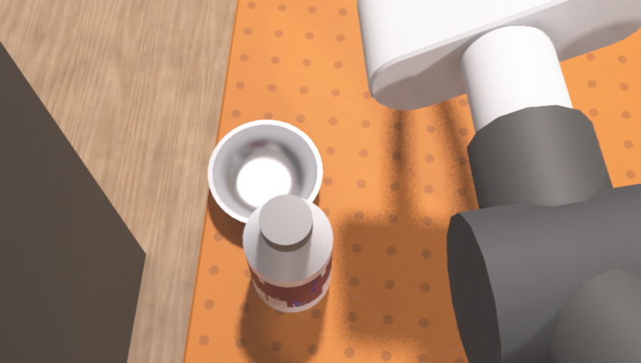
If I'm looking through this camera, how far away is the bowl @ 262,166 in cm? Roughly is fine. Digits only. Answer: 56
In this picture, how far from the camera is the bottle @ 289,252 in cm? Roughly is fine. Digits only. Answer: 44
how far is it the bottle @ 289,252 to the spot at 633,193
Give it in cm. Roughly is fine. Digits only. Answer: 20
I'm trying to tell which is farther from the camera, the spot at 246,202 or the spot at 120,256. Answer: spot at 120,256
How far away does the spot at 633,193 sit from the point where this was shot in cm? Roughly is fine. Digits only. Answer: 30
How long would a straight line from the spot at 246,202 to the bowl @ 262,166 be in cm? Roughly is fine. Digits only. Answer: 3
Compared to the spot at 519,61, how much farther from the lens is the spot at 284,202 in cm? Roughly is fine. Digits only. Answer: 9
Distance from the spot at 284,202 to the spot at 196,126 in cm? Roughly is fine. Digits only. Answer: 119
